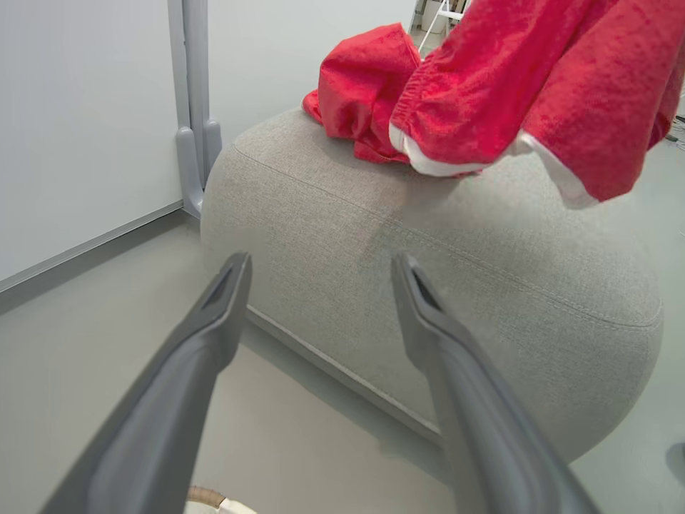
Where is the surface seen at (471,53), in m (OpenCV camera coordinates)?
(0.091, -0.143, 0.243)

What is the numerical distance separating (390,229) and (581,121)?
0.611ft

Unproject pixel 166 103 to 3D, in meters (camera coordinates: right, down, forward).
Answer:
(-0.321, -0.284, 0.597)

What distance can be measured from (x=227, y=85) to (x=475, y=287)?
0.647 meters

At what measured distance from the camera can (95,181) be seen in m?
0.550

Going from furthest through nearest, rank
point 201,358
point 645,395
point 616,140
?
point 645,395 > point 616,140 > point 201,358

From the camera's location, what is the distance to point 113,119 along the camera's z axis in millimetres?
527

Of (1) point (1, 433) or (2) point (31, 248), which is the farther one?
(2) point (31, 248)

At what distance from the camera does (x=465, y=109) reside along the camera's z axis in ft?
0.796

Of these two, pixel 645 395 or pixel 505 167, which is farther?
pixel 645 395

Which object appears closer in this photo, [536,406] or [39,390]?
[536,406]

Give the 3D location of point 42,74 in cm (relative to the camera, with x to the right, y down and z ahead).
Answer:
(-40.5, -24.7, 41.3)

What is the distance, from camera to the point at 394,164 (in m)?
0.407

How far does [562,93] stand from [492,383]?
0.718 ft

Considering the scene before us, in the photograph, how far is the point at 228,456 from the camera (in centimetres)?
45.9

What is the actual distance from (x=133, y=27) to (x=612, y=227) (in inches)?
27.62

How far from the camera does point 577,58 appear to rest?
214 mm

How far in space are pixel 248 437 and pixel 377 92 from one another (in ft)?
1.555

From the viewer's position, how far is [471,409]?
66mm

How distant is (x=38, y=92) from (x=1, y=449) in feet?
1.555

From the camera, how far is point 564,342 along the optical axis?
0.330 m

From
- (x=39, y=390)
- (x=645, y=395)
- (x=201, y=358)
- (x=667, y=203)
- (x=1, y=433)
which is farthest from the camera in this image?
(x=667, y=203)

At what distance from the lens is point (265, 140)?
1.434ft
